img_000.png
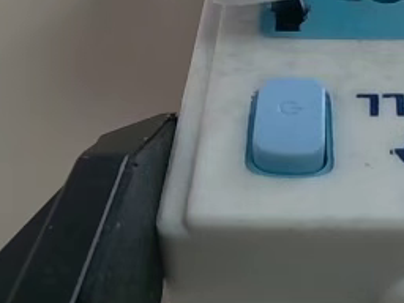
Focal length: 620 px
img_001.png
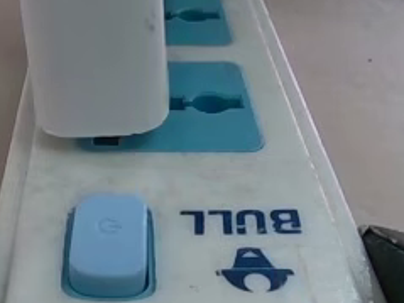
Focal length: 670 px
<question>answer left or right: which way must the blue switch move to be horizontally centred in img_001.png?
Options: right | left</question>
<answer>right</answer>
